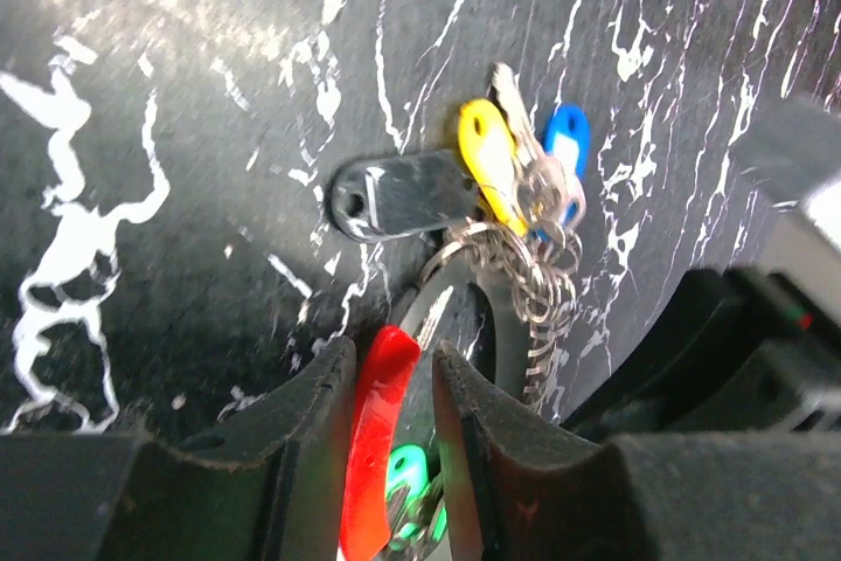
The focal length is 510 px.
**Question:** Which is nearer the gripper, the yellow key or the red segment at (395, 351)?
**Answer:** the red segment

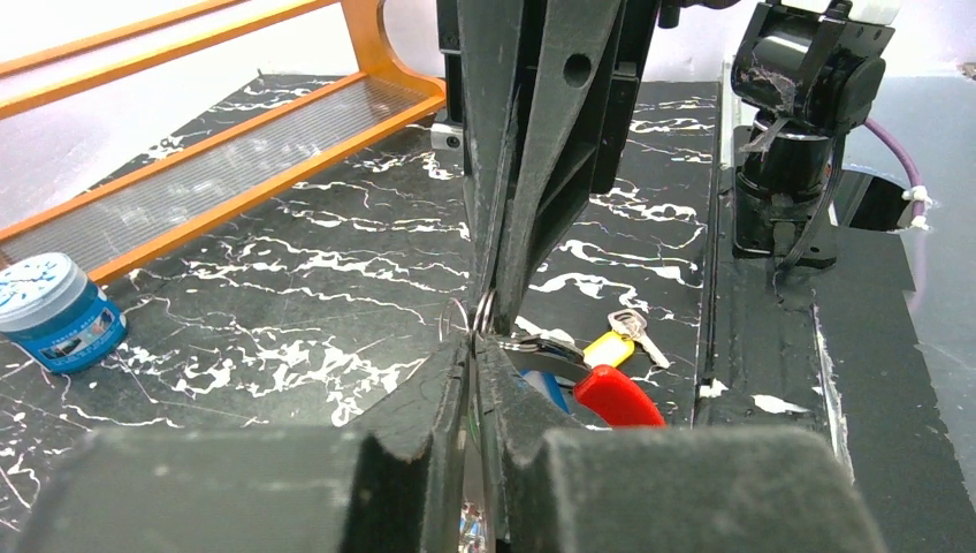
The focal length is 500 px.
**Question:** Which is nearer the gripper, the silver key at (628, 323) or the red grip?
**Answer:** the red grip

